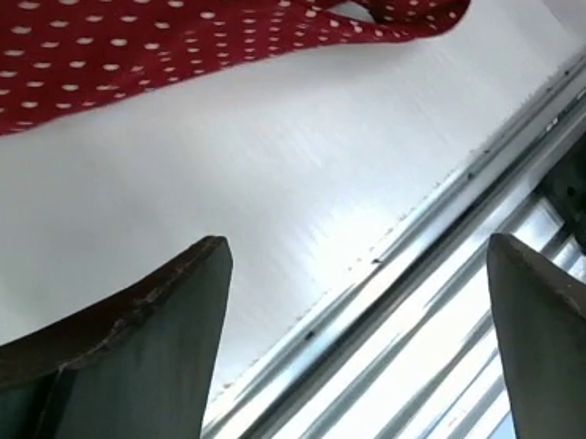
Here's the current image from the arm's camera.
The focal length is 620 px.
* **nearest to cam (the surface at (553, 40)|the surface at (87, 420)):** the surface at (87, 420)
* **more distant: the surface at (353, 378) or the surface at (114, 425):** the surface at (353, 378)
* **the surface at (478, 87) compared to the surface at (517, 299), nearer:** the surface at (517, 299)
* **lens-to-surface at (295, 145) distance:** 32.1 centimeters
* **the surface at (553, 40) → the surface at (114, 425) length:** 37.3 centimeters
* **distance from the surface at (87, 420) to the surface at (478, 87):** 32.5 centimeters
* **distance the surface at (517, 299) to the surface at (295, 145):** 21.1 centimeters
